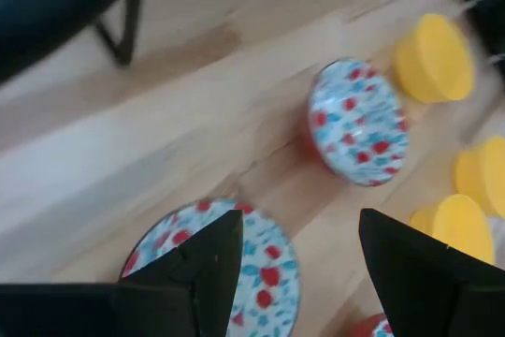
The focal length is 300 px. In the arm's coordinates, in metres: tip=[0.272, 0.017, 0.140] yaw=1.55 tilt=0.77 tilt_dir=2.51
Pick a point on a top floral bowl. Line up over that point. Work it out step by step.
Top floral bowl: at (356, 122)
Where the gripper would land: (195, 239)
Error right in the image ≈ 0.162 m
Error up in the image ≈ 0.127 m
Image right, in the arm's axes = (cos(yaw), sin(yaw)) = (cos(1.55), sin(1.55)) = (0.021, 1.000)
Image up, in the arm's axes = (-sin(yaw), cos(yaw)) = (-1.000, 0.021)
Move = error right × image right + error up × image up = 0.162 × (0.021, 1.000) + 0.127 × (-1.000, 0.021) = (-0.124, 0.165) m
New position = tip + move = (0.272, 0.017) + (-0.124, 0.165) = (0.148, 0.182) m
Distance to move = √((-0.124)² + 0.165²) = 0.206 m
Lined up already (within 0.02 m)? 0.206 ≥ 0.02, so no
